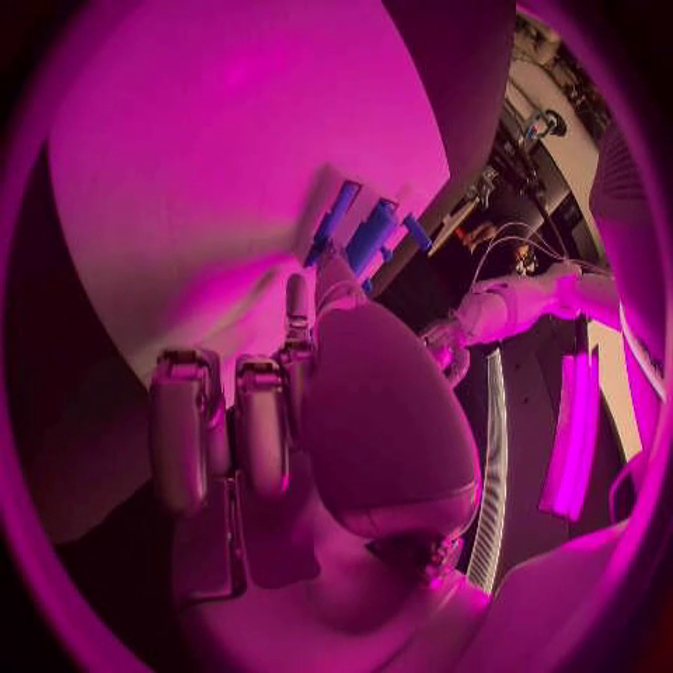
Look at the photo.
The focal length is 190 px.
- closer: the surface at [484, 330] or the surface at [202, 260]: the surface at [202, 260]
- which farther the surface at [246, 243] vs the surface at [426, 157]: the surface at [426, 157]
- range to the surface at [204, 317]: 0.103 m
